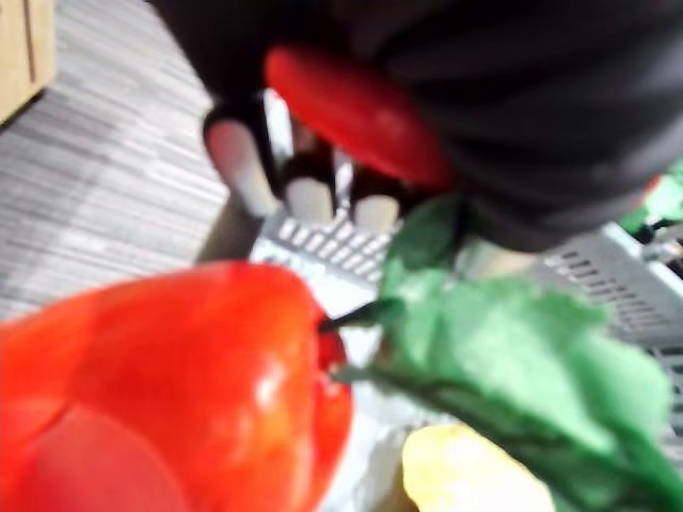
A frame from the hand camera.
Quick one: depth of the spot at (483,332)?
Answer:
85 mm
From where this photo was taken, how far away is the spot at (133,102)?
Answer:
824 mm
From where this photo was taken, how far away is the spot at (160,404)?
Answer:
66 mm
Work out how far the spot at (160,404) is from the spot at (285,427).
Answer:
26 mm
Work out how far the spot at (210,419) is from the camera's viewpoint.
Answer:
65 mm
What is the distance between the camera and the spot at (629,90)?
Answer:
41 mm
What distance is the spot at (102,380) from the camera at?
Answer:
69 mm
